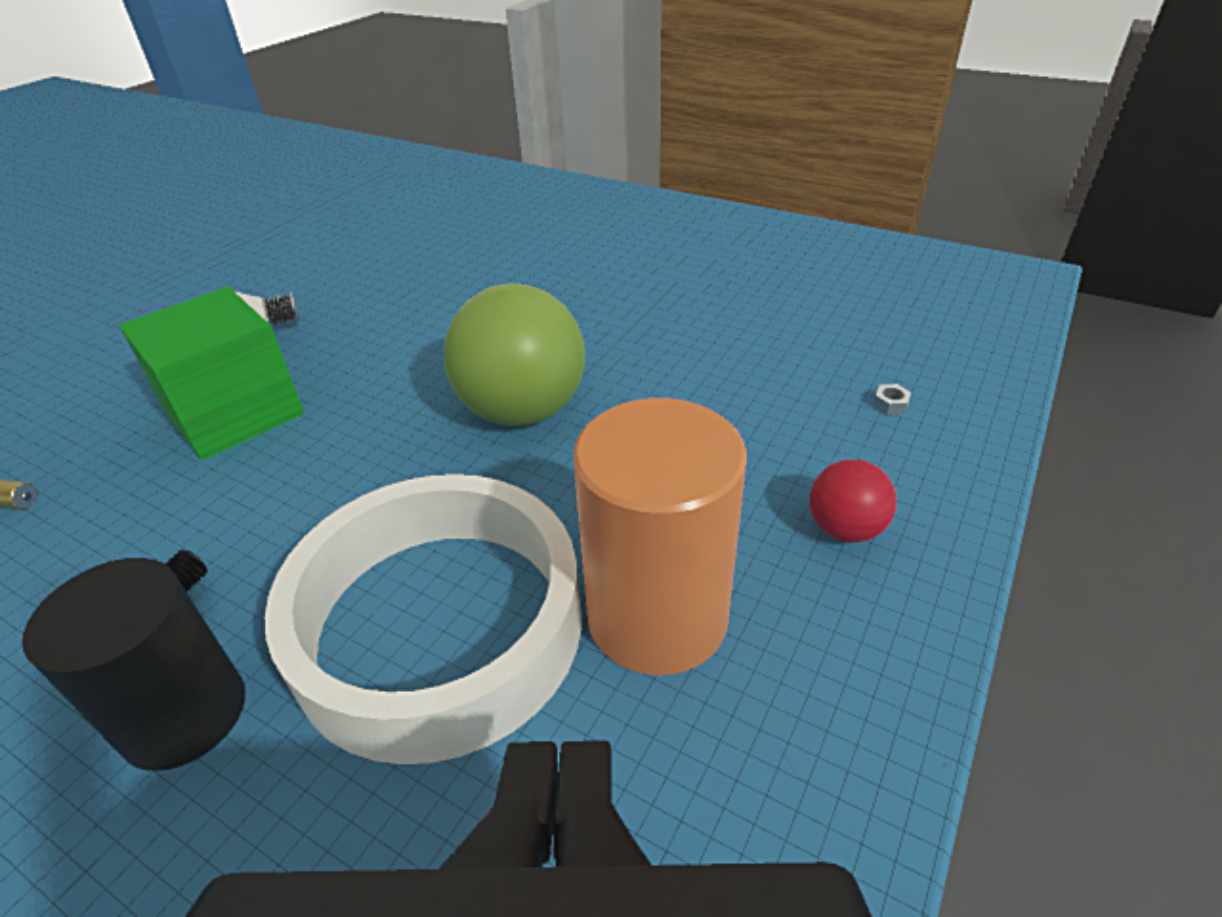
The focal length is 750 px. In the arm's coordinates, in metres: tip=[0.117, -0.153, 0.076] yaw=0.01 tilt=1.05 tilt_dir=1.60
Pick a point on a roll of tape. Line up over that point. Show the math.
Roll of tape: at (455, 705)
Going straight down, the gripper lands at: (578, 873)
Gap right in the image ≈ -0.031 m
Gap up in the image ≈ 0.032 m
Image right, in the arm's axes = (cos(yaw), sin(yaw)) = (cos(0.01), sin(0.01)) = (1.000, 0.010)
Image up, in the arm's axes = (-sin(yaw), cos(yaw)) = (-0.010, 1.000)
Move = gap right × image right + gap up × image up = -0.031 × (1.000, 0.010) + 0.032 × (-0.010, 1.000) = (-0.031, 0.032) m
Goal = tip + move = (0.117, -0.153) + (-0.031, 0.032) = (0.086, -0.121) m
Length of the move = √((-0.031)² + 0.032²) = 0.045 m
Lined up before moving (within 0.02 m)? 0.045 ≥ 0.02, so no
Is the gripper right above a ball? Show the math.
Ball: at (852, 501)
Going straight down, the gripper lands at: (578, 873)
Gap right in the image ≈ 0.088 m
Gap up in the image ≈ 0.101 m
Image right, in the arm's axes = (cos(yaw), sin(yaw)) = (cos(0.01), sin(0.01)) = (1.000, 0.010)
Image up, in the arm's axes = (-sin(yaw), cos(yaw)) = (-0.010, 1.000)
Move = gap right × image right + gap up × image up = 0.088 × (1.000, 0.010) + 0.101 × (-0.010, 1.000) = (0.087, 0.102) m
Goal = tip + move = (0.117, -0.153) + (0.087, 0.102) = (0.204, -0.051) m
Length of the move = √(0.087² + 0.102²) = 0.134 m
Lined up (within 0.02 m)? 0.134 ≥ 0.02, so no
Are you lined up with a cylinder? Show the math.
Cylinder: at (659, 530)
Going straight down, the gripper lands at: (578, 873)
Gap right in the image ≈ 0.023 m
Gap up in the image ≈ 0.054 m
Image right, in the arm's axes = (cos(yaw), sin(yaw)) = (cos(0.01), sin(0.01)) = (1.000, 0.010)
Image up, in the arm's axes = (-sin(yaw), cos(yaw)) = (-0.010, 1.000)
Move = gap right × image right + gap up × image up = 0.023 × (1.000, 0.010) + 0.054 × (-0.010, 1.000) = (0.022, 0.054) m
Goal = tip + move = (0.117, -0.153) + (0.022, 0.054) = (0.139, -0.099) m
Length of the move = √(0.022² + 0.054²) = 0.058 m
Lined up (within 0.02 m)? 0.058 ≥ 0.02, so no
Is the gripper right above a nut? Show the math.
Nut: at (892, 400)
Going straight down, the gripper lands at: (578, 873)
Gap right in the image ≈ 0.127 m
Gap up in the image ≈ 0.175 m
Image right, in the arm's axes = (cos(yaw), sin(yaw)) = (cos(0.01), sin(0.01)) = (1.000, 0.010)
Image up, in the arm's axes = (-sin(yaw), cos(yaw)) = (-0.010, 1.000)
Move = gap right × image right + gap up × image up = 0.127 × (1.000, 0.010) + 0.175 × (-0.010, 1.000) = (0.125, 0.176) m
Goal = tip + move = (0.117, -0.153) + (0.125, 0.176) = (0.242, 0.023) m
Length of the move = √(0.125² + 0.176²) = 0.216 m
Lined up (within 0.02 m)? 0.216 ≥ 0.02, so no
